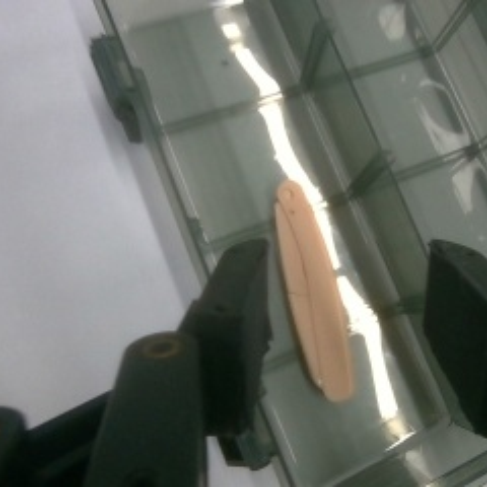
End to end, the wooden stick spans about 8.1 centimeters.
The wooden stick is roughly 1.9 centimeters across.
Looking through the camera, the wooden stick is about 15.7 centimeters away.
